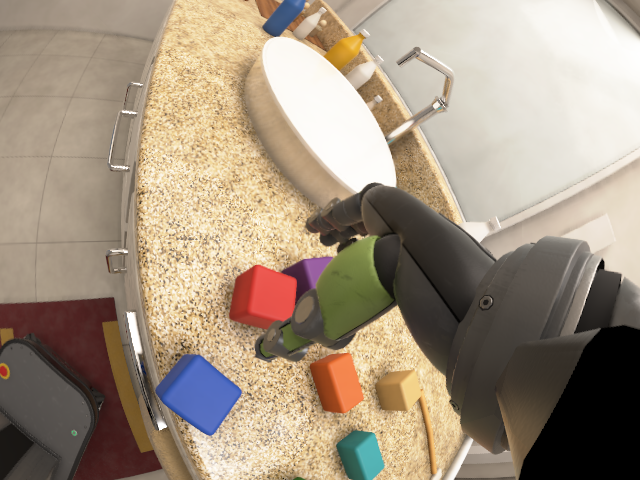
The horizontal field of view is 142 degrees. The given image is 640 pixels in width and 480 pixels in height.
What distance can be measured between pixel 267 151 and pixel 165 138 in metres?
0.187

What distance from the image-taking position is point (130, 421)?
62.6cm

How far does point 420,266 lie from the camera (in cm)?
7.2

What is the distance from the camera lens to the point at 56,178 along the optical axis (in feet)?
2.370

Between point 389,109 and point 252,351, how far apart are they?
0.820 metres

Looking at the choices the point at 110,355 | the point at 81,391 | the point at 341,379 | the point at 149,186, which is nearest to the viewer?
the point at 149,186

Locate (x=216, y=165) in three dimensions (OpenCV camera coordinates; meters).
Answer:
(-0.158, -0.114, 0.361)

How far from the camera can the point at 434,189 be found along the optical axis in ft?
2.262

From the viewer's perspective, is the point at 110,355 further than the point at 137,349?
Yes

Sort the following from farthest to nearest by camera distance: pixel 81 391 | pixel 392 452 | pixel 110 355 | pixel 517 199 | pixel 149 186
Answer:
pixel 517 199 > pixel 110 355 > pixel 81 391 > pixel 392 452 > pixel 149 186

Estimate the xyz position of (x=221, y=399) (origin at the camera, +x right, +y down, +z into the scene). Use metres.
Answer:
(-0.090, 0.145, 0.192)

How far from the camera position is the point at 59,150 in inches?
29.45

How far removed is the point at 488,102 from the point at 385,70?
2.226 feet

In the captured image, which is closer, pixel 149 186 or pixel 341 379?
pixel 149 186

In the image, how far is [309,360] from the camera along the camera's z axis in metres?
0.342

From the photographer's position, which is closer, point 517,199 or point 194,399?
point 194,399

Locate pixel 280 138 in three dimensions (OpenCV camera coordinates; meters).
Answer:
(-0.067, -0.173, 0.413)

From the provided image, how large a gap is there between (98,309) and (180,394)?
3.122 ft

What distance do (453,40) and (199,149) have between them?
1.477 m

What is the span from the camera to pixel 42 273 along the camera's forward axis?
59.5 cm

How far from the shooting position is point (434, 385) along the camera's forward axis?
53.8 cm

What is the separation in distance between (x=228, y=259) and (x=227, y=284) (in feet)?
0.111

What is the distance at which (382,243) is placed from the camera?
9.1cm
